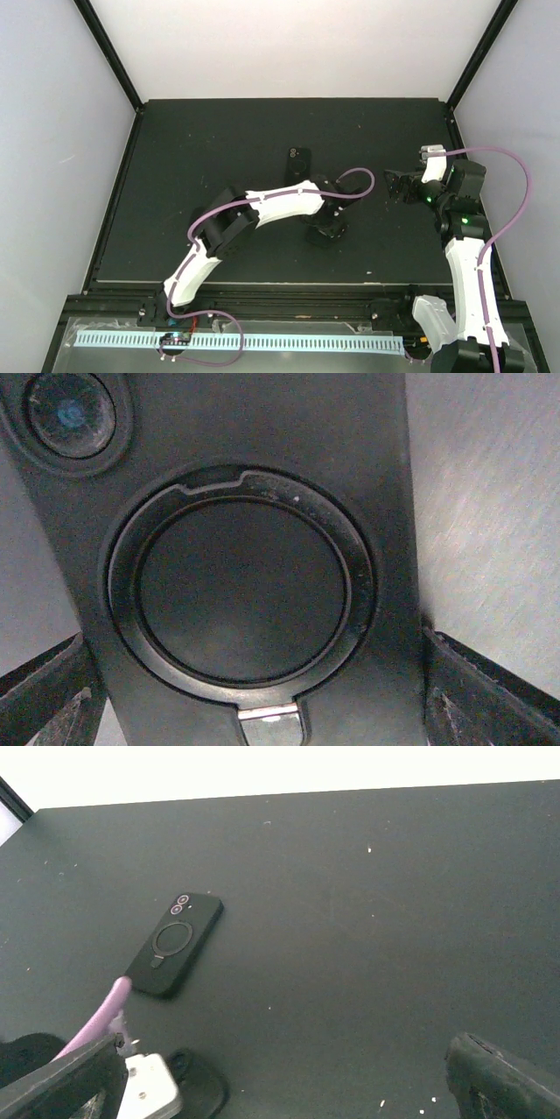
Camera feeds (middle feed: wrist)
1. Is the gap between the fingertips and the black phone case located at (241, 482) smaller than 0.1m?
yes
